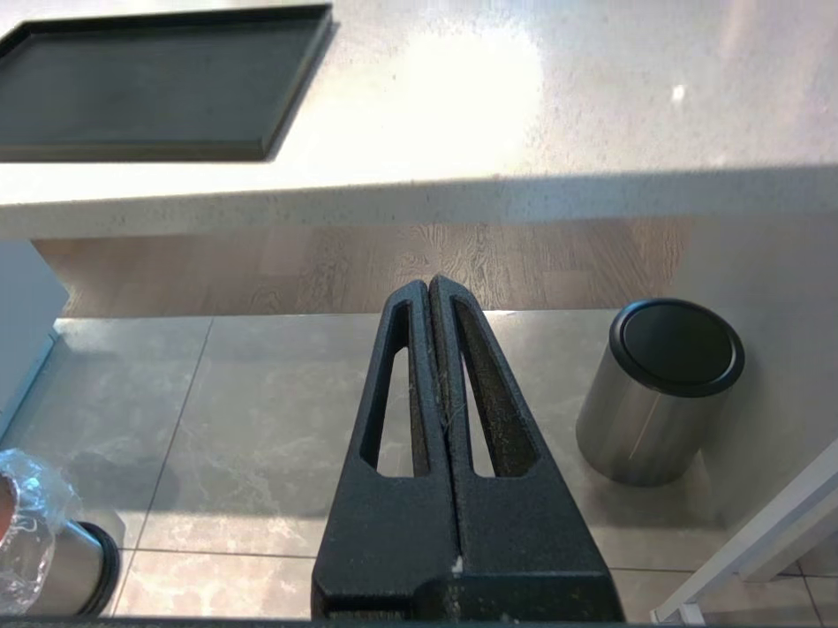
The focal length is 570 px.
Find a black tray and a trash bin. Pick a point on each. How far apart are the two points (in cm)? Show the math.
Black tray: pixel (167, 87), depth ≈ 50.5 cm
Trash bin: pixel (669, 369), depth ≈ 86.6 cm
Gap across the image ≈ 69.1 cm
Depth gap = 86.6 - 50.5 = 36.1 cm
Total distance = √(gap across the image² + depth gap²) = √(69.1² + 36.1²) = 78.0 cm
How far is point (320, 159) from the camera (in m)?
0.412
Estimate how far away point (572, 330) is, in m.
1.279
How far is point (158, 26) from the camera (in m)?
0.590
